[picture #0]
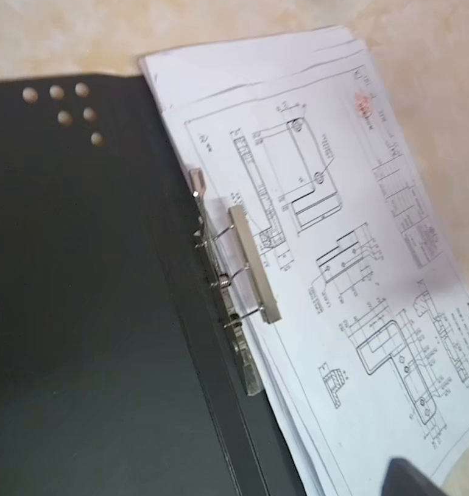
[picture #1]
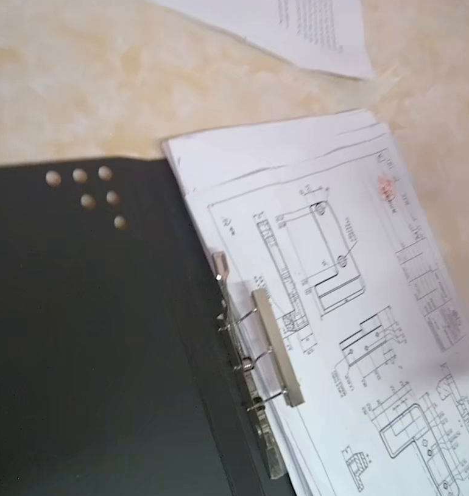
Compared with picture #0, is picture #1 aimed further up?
Yes.
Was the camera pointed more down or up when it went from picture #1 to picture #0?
Down.
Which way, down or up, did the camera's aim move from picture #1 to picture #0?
Down.
